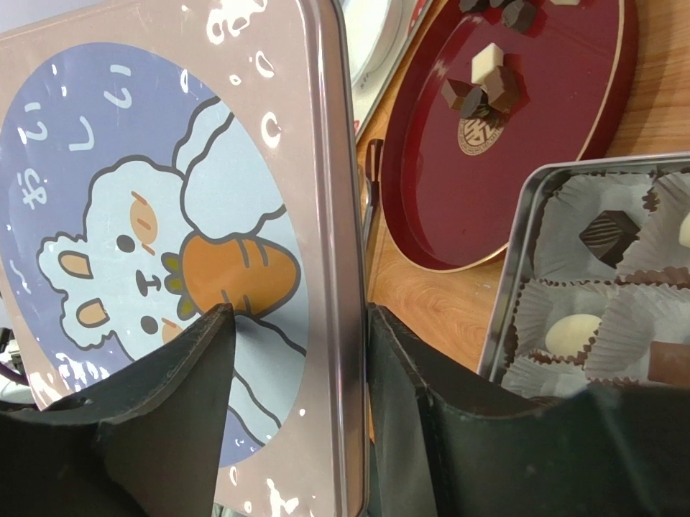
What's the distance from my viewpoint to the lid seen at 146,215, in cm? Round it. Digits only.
14

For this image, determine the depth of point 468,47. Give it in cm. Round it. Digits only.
49

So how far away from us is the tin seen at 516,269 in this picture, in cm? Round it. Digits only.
32

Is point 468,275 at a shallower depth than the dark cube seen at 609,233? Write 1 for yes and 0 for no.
0

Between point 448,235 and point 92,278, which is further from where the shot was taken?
point 448,235

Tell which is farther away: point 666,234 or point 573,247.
point 573,247

